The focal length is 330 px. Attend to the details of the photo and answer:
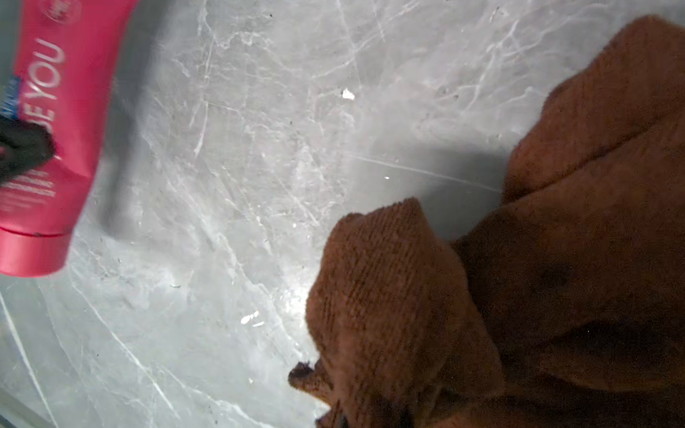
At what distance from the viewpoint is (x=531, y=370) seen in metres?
0.11

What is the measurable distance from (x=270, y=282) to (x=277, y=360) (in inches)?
1.42

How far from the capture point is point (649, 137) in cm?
9.2

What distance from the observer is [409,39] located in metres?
0.13

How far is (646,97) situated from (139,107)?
238mm

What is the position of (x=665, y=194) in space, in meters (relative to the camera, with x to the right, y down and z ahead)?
(0.093, -0.005, 0.088)

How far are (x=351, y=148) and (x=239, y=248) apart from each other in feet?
0.25

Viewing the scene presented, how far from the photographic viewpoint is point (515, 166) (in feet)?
0.35

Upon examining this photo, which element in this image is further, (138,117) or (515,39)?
(138,117)

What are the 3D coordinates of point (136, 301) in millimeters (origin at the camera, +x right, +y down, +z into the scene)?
(-124, 50, 208)

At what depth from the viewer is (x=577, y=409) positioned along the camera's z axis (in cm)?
10.7

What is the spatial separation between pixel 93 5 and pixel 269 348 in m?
0.17

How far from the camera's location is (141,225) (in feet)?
0.67

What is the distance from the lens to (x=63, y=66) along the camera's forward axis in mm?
160

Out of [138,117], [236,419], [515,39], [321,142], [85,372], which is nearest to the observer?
[515,39]

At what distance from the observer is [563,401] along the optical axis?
10.9 cm

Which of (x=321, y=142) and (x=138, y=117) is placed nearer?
(x=321, y=142)

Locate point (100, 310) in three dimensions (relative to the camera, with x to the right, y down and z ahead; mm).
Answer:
(-157, 59, 224)

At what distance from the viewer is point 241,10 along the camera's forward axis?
16.5 centimetres

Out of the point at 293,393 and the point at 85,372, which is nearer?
the point at 293,393

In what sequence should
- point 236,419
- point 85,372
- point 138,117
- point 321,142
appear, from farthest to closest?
point 85,372 → point 138,117 → point 236,419 → point 321,142

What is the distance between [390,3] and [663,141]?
0.10 metres

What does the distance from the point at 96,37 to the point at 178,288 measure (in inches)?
4.86
